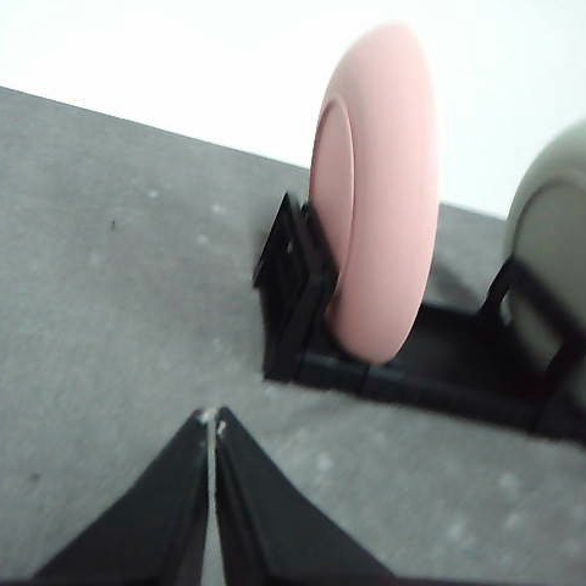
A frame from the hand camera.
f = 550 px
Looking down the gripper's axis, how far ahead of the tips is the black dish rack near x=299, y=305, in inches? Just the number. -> 7.6
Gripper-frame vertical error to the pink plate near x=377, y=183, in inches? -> 1.1 up
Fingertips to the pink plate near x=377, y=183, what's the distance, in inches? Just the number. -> 7.3
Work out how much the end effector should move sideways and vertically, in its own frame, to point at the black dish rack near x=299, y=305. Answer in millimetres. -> 50 right / 48 down
